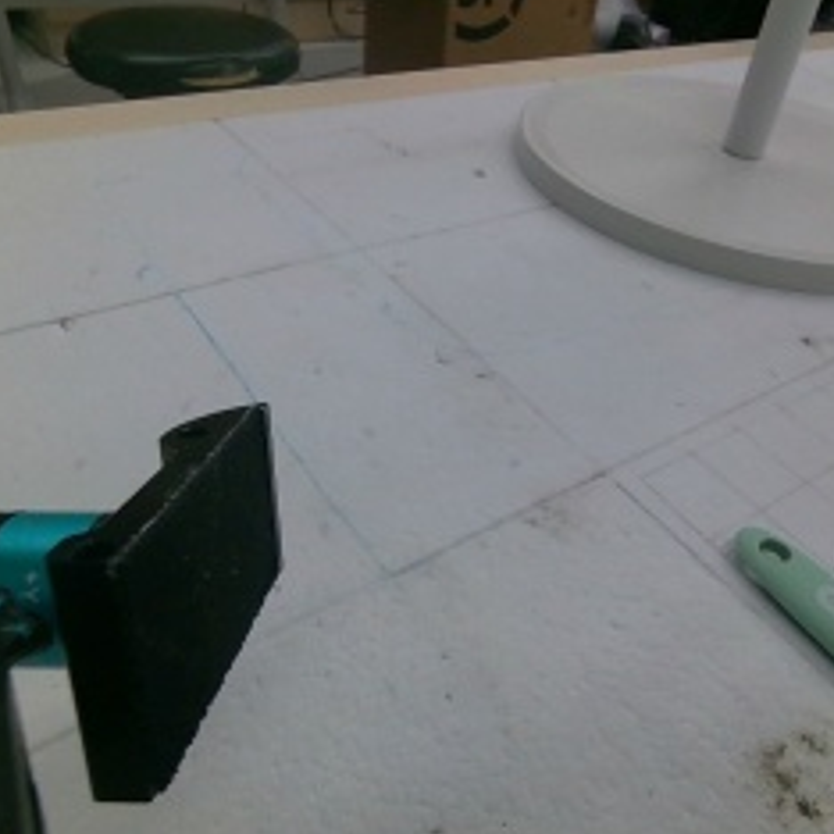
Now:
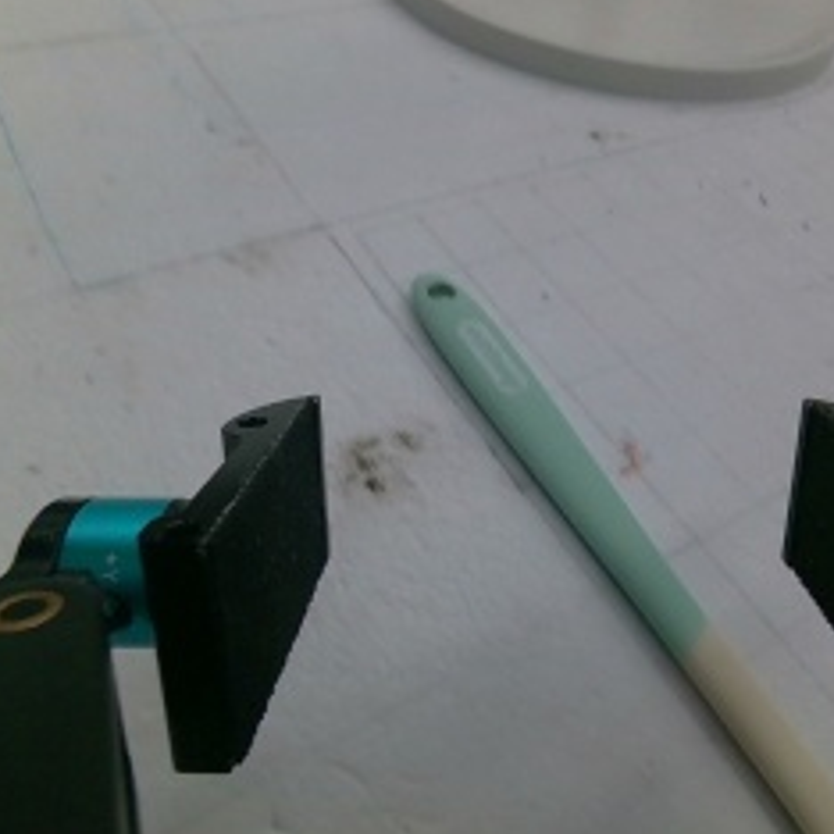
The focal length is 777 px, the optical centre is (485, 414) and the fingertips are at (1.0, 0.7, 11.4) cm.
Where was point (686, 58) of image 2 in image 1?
out of view
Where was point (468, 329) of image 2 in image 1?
[827, 597]
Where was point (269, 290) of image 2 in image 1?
[586, 558]
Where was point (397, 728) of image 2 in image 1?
out of view
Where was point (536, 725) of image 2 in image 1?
out of view
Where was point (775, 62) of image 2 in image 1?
out of view
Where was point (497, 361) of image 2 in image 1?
out of view
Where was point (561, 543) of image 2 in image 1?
out of view
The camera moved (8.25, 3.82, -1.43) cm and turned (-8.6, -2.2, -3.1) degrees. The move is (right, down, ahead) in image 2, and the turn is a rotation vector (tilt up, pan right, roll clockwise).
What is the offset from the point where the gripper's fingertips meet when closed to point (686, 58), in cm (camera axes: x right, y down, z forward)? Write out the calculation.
Match in image 1: out of view, so can't triangulate
Depth by eye ~ 28.8 cm
Right of the camera = (x - centre x) * depth / focal length = (686 - 485) * 28.8 / 777 = 7.5 cm
Down from the camera = (y - centre y) * depth / focal length = (58 - 414) * 28.8 / 777 = -13.2 cm
From the fingertips = (right, down, depth) - fingertips = (7.5, -13.2, 28.8) - (1.0, 0.7, 11.4) = (6.5, -13.9, 17.4) cm
Would closing now pinch that exact spot? no
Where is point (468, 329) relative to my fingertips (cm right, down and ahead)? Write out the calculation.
Match in image 1: (827, 597)
Lens distortion: small
Corrected for the turn = (827, 597) rotated by (8.6, 2.2, 3.1) degrees = (847, 498)
Disparity in x = 847 - 468 = 379 px
Pixels from centre = 847 - 485 = 362 px
Depth = (focal length * move right - pixels from centre * move ahead) / disparity = (777 * 8.25 - 362 * (-1.43)) / 379 = (6410.25 - (-517.66)) / 379 = 6927.91 / 379 = 18.3 cm
Right of the camera = (x - centre x) * depth / focal length = (468 - 485) * 18.3 / 777 = -0.4 cm
Down from the camera = (y - centre y) * depth / focal length = (329 - 414) * 18.3 / 777 = -2.0 cm
From the fingertips = (right, down, depth) - fingertips = (-0.4, -2.0, 18.3) - (1.0, 0.7, 11.4) = (-1.4, -2.7, 6.9) cm
Would closing now pinch that exact spot? no
